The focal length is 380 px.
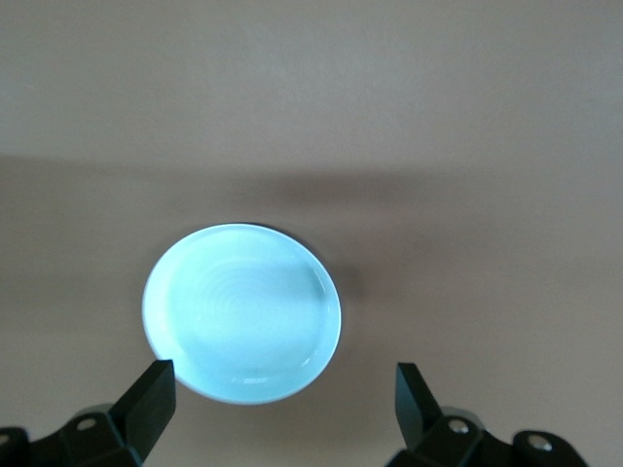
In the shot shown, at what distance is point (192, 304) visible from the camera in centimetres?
36.2

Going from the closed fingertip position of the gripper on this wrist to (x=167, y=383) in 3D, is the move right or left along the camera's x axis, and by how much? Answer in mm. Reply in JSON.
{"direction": "left", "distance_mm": 45}

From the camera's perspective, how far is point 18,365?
38.6 centimetres

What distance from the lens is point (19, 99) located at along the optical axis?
1.044 ft

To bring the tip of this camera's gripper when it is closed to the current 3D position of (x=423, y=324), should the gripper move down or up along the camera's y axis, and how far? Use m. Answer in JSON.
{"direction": "down", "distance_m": 0.027}

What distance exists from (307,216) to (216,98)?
126 mm

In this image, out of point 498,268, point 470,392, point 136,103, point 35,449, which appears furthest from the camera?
point 470,392

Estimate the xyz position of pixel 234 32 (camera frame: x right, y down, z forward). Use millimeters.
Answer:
(-64, -163, 301)

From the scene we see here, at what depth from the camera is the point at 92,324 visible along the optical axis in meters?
0.372

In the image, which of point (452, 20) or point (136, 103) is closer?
point (452, 20)

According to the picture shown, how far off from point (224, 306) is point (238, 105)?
18.6 cm

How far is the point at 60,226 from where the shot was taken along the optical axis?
34.7cm

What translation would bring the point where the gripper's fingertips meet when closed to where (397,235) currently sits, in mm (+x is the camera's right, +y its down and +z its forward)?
(87, -59, 178)

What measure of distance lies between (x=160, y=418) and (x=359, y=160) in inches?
9.82

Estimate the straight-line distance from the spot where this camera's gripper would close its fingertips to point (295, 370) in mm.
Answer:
225

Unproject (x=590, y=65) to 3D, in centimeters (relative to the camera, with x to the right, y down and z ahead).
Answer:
(22.3, -13.7, 30.2)

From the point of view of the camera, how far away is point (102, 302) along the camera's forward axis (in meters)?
0.366

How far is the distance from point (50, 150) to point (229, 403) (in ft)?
0.974

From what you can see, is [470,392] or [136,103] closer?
[136,103]

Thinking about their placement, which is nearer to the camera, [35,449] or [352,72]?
[35,449]

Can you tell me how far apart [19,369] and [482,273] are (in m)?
0.475

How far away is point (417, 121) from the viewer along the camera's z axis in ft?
1.035

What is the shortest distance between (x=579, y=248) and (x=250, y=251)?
0.301 meters

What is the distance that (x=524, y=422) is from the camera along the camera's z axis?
0.390 meters

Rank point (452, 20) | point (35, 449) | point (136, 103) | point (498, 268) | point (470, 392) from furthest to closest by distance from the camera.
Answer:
point (470, 392) → point (498, 268) → point (136, 103) → point (452, 20) → point (35, 449)

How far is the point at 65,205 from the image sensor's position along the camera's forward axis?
34.1cm

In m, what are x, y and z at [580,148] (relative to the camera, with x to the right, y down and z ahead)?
(0.228, -0.074, 0.318)
